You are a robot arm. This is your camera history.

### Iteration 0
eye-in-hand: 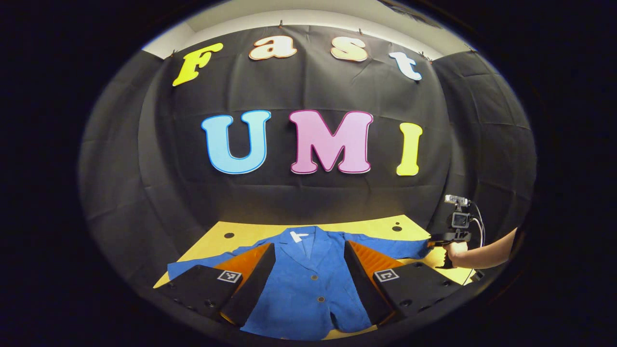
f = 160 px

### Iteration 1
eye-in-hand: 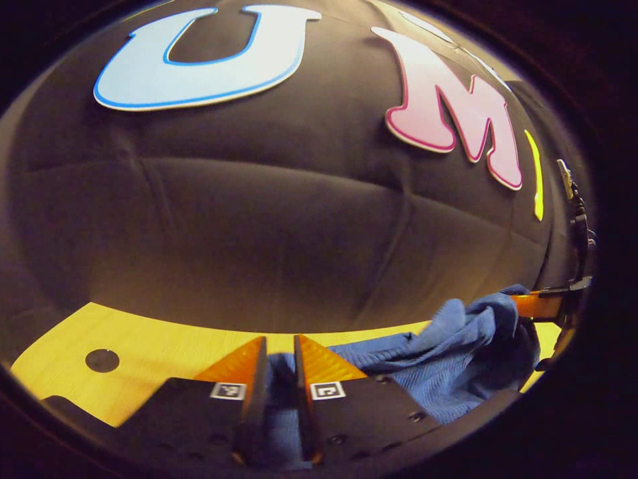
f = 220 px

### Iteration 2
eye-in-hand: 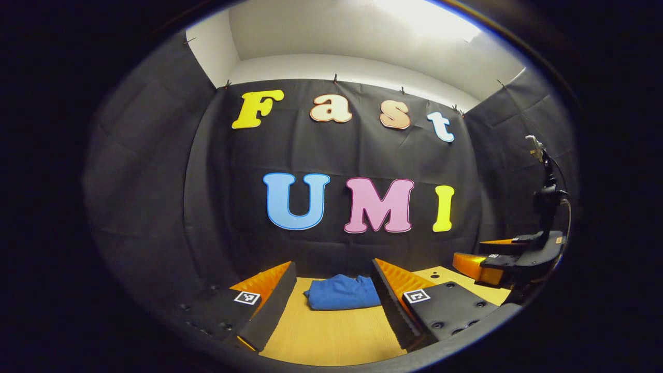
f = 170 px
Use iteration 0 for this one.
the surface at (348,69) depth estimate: 47 cm
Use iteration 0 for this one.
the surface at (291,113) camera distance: 55 cm
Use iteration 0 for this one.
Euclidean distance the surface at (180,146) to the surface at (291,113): 61 cm
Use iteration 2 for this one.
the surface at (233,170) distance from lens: 79 cm
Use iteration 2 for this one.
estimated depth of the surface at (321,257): 75 cm
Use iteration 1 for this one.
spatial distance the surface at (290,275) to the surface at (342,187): 12 cm
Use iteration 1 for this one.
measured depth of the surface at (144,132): 13 cm
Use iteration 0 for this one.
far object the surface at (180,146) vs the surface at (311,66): the surface at (180,146)
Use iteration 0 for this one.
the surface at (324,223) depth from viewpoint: 71 cm
